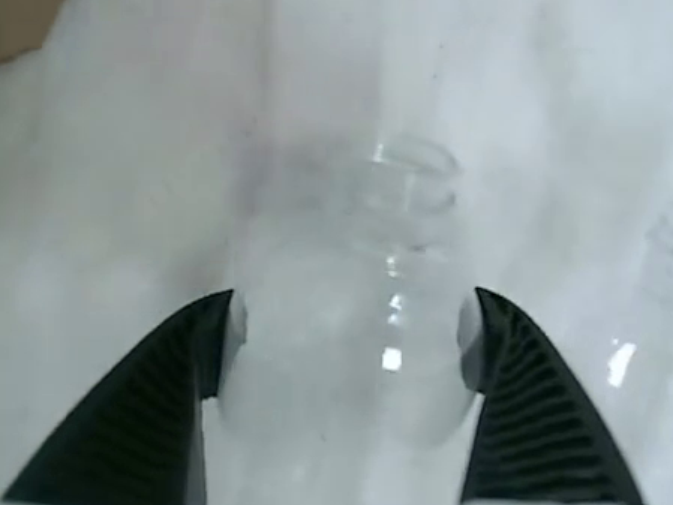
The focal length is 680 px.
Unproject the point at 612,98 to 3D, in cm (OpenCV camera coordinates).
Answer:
(4.8, -2.7, 11.9)

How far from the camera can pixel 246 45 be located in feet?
0.386

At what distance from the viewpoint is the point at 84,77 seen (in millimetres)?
121

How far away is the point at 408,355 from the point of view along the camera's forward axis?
0.464ft

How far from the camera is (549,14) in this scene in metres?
0.114

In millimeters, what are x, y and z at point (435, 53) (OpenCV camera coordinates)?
(17, -34, 117)

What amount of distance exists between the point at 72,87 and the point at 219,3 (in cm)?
3.1

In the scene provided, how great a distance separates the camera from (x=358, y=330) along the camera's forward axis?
0.458ft

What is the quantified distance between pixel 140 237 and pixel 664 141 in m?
0.099

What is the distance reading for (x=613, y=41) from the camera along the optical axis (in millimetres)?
115

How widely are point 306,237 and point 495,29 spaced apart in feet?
0.166

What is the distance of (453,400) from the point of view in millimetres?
146

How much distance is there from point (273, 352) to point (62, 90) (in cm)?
6.6

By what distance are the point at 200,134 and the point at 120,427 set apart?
0.055 meters

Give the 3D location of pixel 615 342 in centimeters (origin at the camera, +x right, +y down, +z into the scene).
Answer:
(5.6, 1.8, 13.8)

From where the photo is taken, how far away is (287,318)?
0.457 feet

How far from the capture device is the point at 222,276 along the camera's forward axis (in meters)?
0.136

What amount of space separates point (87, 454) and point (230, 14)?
0.074m
